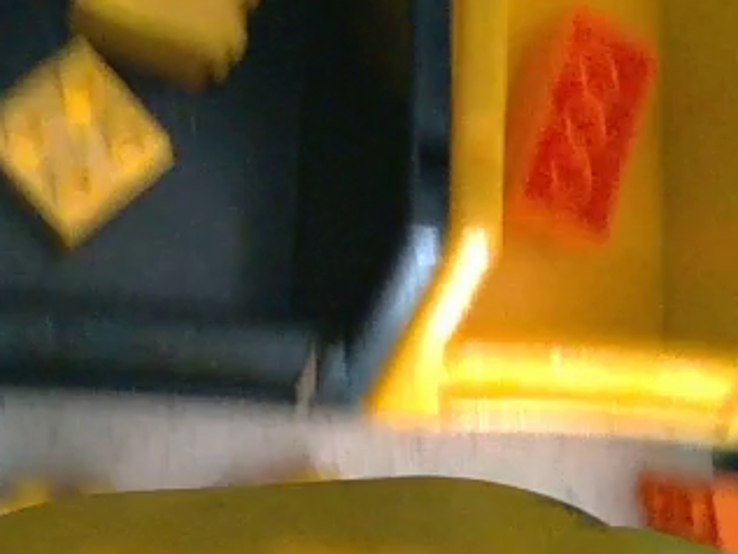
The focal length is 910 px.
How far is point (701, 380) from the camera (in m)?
0.24
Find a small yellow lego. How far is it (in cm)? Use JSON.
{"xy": [71, 136], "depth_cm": 20.4}
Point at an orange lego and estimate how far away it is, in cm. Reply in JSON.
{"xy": [583, 89], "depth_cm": 25.9}
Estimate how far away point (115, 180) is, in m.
0.21
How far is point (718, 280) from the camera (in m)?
0.26
